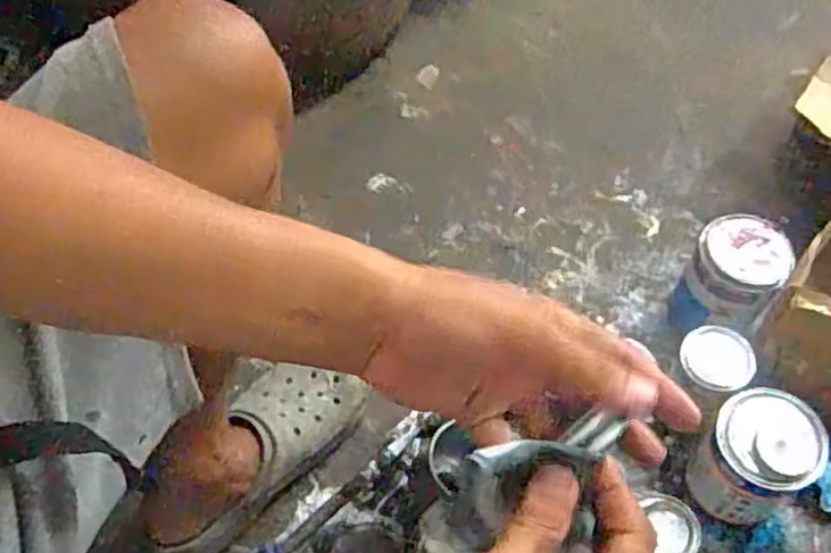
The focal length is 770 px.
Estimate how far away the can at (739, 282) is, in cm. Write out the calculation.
Opposite edges: (680, 275), (790, 275)
True size ~ 13.0 cm
Size in pixels = 790 - 680 = 110 px
Distance from the camera = focal length * true size / size in pixels = 770 * 13.0 / 110 = 91.0 cm
